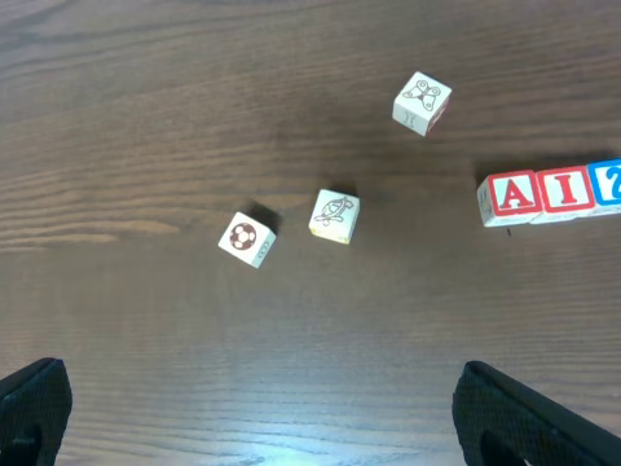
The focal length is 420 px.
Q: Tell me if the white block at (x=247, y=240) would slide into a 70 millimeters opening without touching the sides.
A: yes
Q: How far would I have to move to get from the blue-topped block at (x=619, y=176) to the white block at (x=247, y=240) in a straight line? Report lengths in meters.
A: Approximately 0.247 meters.
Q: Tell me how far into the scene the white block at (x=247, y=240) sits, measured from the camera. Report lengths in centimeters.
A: That's 31.6 centimeters.
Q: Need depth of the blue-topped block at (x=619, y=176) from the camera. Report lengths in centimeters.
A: Estimated at 26.5 centimeters.
